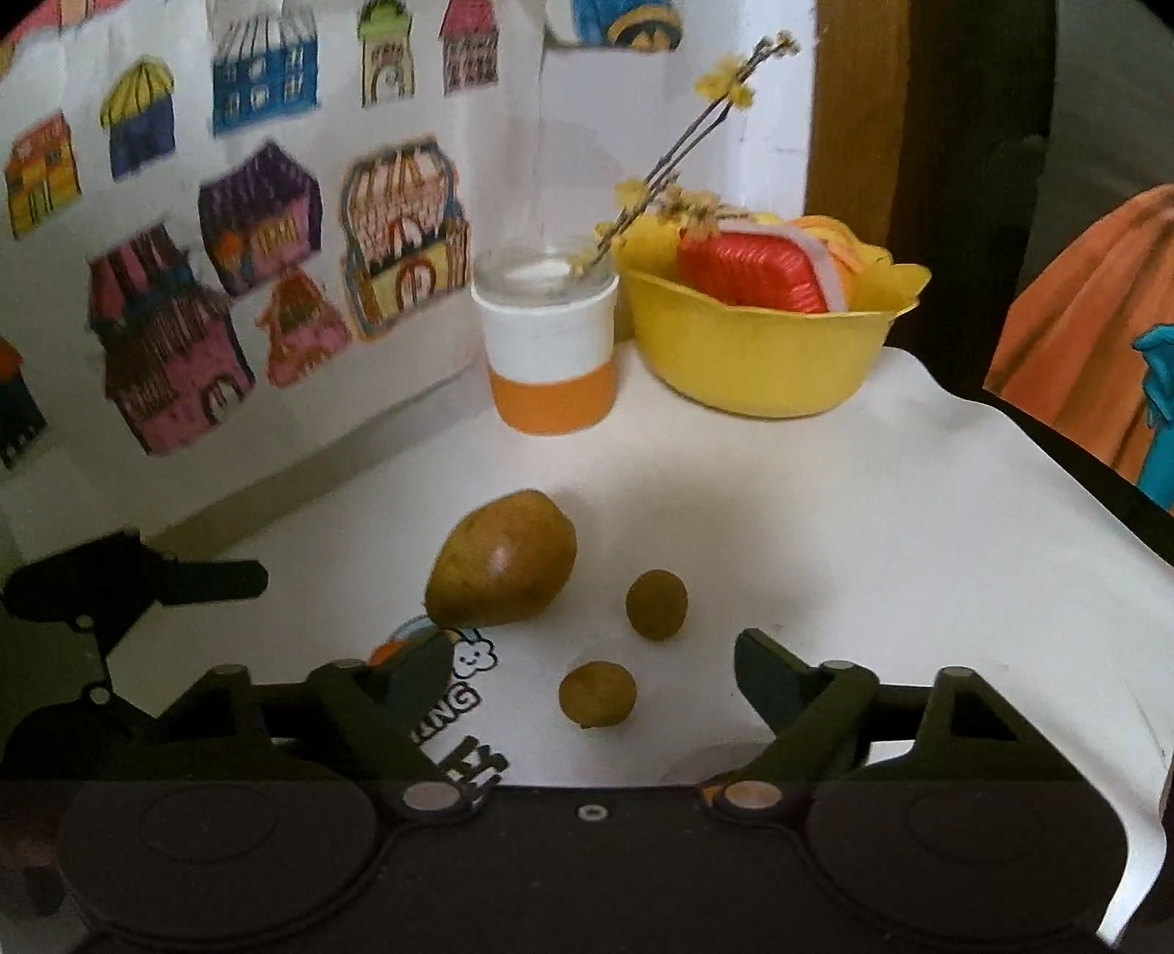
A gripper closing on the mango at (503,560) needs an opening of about 6 centimetres.
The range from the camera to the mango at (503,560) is 22 centimetres.
